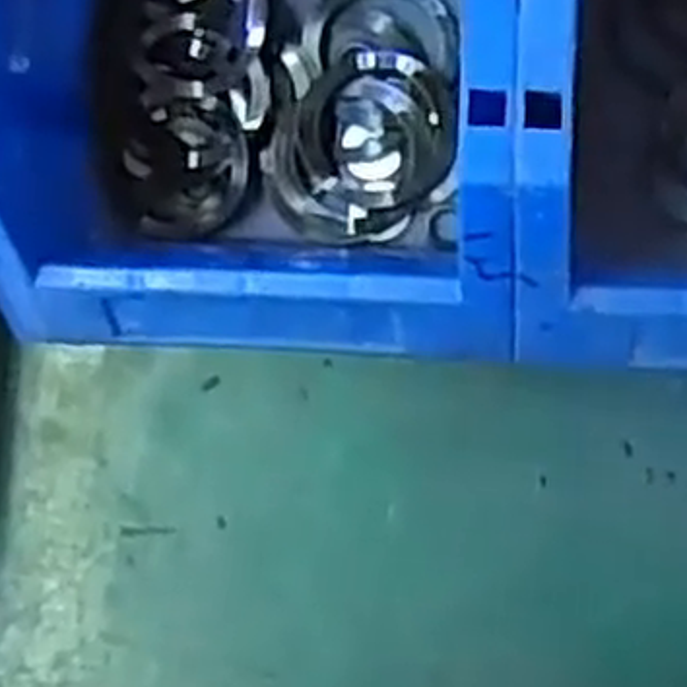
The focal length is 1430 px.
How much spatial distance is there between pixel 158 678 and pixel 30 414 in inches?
2.66

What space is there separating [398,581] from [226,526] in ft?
0.136

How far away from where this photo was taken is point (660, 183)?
0.311 metres

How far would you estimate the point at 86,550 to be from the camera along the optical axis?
34.0cm

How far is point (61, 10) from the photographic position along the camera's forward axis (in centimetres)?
29.0

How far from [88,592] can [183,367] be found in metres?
0.057

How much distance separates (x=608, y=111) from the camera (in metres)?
0.312

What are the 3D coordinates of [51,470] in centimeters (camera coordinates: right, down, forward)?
(-6.8, 2.9, 34.1)

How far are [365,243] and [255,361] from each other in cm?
3.8

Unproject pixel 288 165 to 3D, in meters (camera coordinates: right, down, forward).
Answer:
(-0.012, -0.040, 0.320)

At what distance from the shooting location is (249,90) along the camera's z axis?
1.039ft

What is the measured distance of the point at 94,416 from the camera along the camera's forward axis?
33.7 centimetres

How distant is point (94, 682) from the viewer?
34.1 centimetres

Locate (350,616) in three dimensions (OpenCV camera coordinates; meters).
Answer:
(0.002, 0.061, 0.333)

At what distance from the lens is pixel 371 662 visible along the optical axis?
33.2 cm

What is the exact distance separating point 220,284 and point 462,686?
0.109m

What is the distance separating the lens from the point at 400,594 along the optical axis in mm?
330
